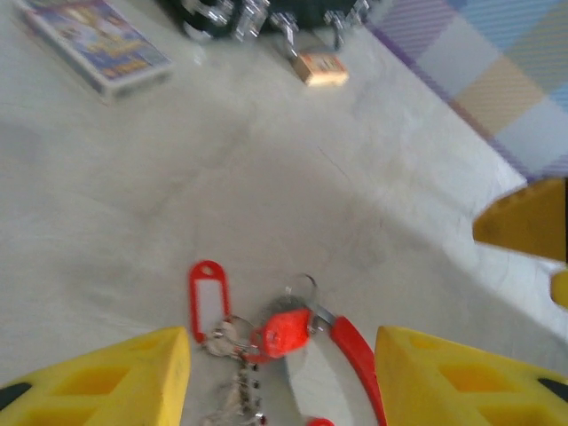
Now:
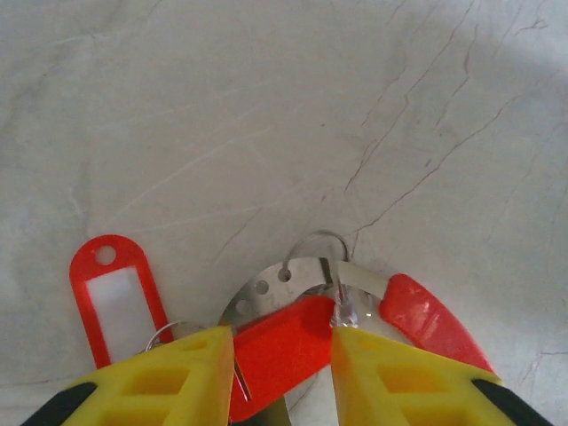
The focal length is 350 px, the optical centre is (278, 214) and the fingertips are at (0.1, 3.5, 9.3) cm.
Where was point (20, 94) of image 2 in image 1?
[172, 187]
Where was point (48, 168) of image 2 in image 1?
[179, 223]
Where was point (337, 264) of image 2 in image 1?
[316, 302]
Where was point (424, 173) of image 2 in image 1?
[360, 270]
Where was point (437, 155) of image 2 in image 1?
[366, 264]
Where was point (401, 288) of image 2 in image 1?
[344, 324]
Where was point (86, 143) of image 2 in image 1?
[199, 216]
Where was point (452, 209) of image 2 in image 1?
[372, 291]
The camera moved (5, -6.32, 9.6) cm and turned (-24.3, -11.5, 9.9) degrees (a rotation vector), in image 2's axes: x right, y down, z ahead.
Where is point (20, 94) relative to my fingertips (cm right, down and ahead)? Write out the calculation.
Same point in image 1: (172, 187)
Lens distortion: small
Corrected for the turn = (172, 187) rotated by (24.3, 11.5, -9.9) degrees = (221, 43)
Disparity in x = 221 - 20 = 201 px
Pixels from centre = 221 - 278 = -57 px
Depth = (focal length · move right - pixels from centre · move ahead) / disparity = (350 · 5 - (-57) · 9.6) / 201 = (1750 - (-547.2)) / 201 = 2297.2 / 201 = 11.4 cm
Right of the camera = (x - centre x) · depth / focal length = (20 - 278) · 11.4 / 350 = -8.4 cm
Down from the camera = (y - centre y) · depth / focal length = (94 - 214) · 11.4 / 350 = -3.9 cm
From the fingertips = (right, down, depth) - fingertips = (-8.4, -3.9, 11.4) - (0.1, 3.5, 9.3) = (-8.5, -7.4, 2.1) cm
Between the fingers? no
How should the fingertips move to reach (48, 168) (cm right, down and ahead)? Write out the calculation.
Same point in image 1: (179, 223)
Lens distortion: small
Corrected for the turn = (179, 223) rotated by (24.3, 11.5, -9.9) degrees = (238, 82)
Disparity in x = 238 - 48 = 190 px
Pixels from centre = 238 - 278 = -40 px
Depth = (focal length · move right - pixels from centre · move ahead) / disparity = (350 · 5 - (-40) · 9.6) / 190 = (1750 - (-384)) / 190 = 2134 / 190 = 11.2 cm
Right of the camera = (x - centre x) · depth / focal length = (48 - 278) · 11.2 / 350 = -7.4 cm
Down from the camera = (y - centre y) · depth / focal length = (168 - 214) · 11.2 / 350 = -1.5 cm
From the fingertips = (right, down, depth) - fingertips = (-7.4, -1.5, 11.2) - (0.1, 3.5, 9.3) = (-7.5, -5.0, 1.9) cm
Between the fingers? no
